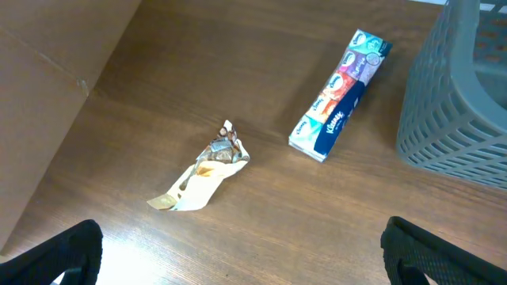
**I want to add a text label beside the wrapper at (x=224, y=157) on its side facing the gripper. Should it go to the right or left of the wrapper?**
right

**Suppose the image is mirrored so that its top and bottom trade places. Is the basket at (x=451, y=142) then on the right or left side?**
right

